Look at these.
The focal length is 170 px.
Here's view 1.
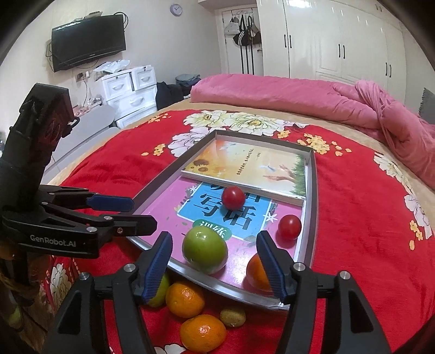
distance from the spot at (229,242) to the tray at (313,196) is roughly 131 millimeters
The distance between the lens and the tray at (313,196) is 201 millimeters.
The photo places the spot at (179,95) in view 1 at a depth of 1482 millimeters.
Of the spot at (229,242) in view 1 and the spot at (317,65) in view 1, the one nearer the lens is the spot at (229,242) in view 1.
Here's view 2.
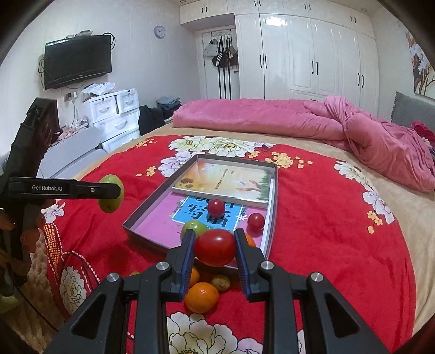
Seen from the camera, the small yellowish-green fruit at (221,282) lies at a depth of 182 millimeters.
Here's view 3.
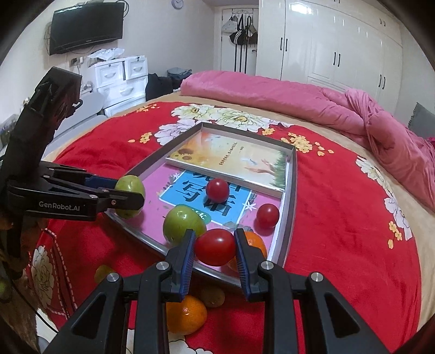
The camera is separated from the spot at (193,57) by 2099 millimeters.
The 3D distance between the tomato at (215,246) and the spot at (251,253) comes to 24 millimeters.
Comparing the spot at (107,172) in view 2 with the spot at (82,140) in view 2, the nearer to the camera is the spot at (107,172) in view 2.
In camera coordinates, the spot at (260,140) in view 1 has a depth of 335 millimeters.
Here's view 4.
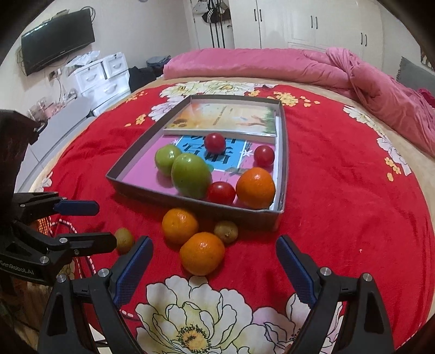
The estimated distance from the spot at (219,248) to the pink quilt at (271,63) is 736 millimeters.
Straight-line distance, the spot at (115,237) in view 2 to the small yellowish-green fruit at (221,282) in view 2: 200 millimeters.
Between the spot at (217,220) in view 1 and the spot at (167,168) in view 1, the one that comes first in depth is the spot at (217,220) in view 1.
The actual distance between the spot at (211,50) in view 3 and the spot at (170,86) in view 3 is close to 1947 millimeters.
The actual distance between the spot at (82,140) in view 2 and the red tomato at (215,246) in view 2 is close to 1367 millimeters.
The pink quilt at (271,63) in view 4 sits 523 millimeters from the camera.
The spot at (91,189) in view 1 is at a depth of 284 millimeters.
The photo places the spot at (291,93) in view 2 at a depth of 2065 millimeters.
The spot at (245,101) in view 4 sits 340 millimeters from the camera.
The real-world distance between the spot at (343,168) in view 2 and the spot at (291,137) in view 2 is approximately 340 millimeters.
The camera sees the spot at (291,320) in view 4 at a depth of 96 millimeters.
